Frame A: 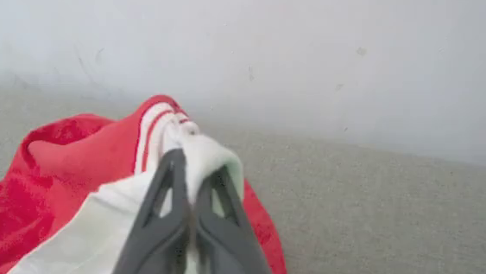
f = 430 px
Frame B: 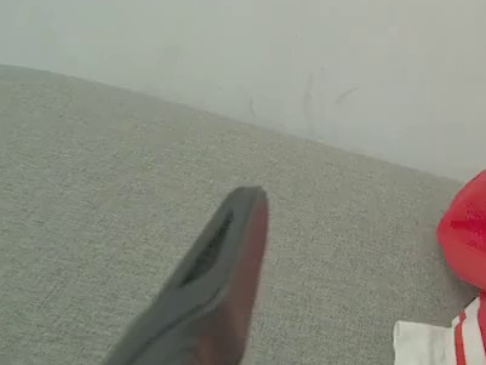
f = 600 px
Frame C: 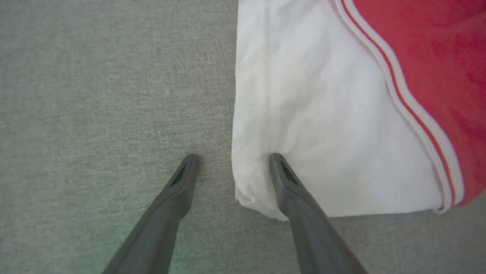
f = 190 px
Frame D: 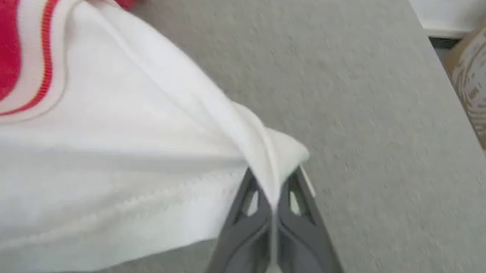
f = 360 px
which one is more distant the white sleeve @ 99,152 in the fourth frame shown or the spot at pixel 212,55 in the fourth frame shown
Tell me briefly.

It would be the spot at pixel 212,55 in the fourth frame shown.

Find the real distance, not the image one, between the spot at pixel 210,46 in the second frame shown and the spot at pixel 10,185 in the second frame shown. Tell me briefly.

That's roughly 11.6 inches.

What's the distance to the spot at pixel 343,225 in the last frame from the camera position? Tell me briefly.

It's 7.7 inches away.

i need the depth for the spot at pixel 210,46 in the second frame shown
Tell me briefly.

The depth is 24.1 inches.

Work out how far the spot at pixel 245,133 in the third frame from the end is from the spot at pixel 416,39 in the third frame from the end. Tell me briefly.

~7.9 inches

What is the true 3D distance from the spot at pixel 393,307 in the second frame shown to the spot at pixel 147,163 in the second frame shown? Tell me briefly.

Looks like 7.2 inches.

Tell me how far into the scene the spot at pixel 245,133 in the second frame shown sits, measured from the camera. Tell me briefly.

The camera is 18.3 inches from the spot at pixel 245,133 in the second frame shown.

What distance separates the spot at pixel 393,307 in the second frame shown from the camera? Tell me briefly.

Close to 12.0 inches.

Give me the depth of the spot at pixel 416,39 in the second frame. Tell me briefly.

Looks like 21.4 inches.

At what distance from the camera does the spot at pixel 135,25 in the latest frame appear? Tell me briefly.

Depth: 6.4 inches.

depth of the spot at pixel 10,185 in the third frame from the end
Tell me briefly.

It's roughly 14.5 inches from the lens.

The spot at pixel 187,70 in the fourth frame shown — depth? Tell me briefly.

Roughly 5.9 inches from the viewpoint.

